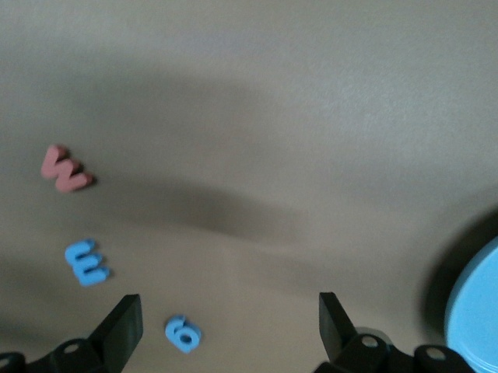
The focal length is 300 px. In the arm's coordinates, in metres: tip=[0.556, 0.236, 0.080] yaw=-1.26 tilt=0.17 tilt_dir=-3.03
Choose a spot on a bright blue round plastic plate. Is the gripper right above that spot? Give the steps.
Bright blue round plastic plate: at (471, 320)
Going straight down, the gripper lands at: (239, 232)
Gap right in the image ≈ 0.199 m
Gap up in the image ≈ -0.081 m
Image right, in the arm's axes = (cos(yaw), sin(yaw)) = (cos(-1.26), sin(-1.26)) = (0.306, -0.952)
Image up, in the arm's axes = (-sin(yaw), cos(yaw)) = (0.952, 0.306)
Move = gap right × image right + gap up × image up = 0.199 × (0.306, -0.952) + (-0.081) × (0.952, 0.306) = (-0.016, -0.214) m
Target = tip + move = (0.556, 0.236) + (-0.016, -0.214) = (0.540, 0.022) m
Length of the move = √((-0.016)² + (-0.214)²) = 0.215 m
Lined up (within 0.02 m)? 0.215 ≥ 0.02, so no
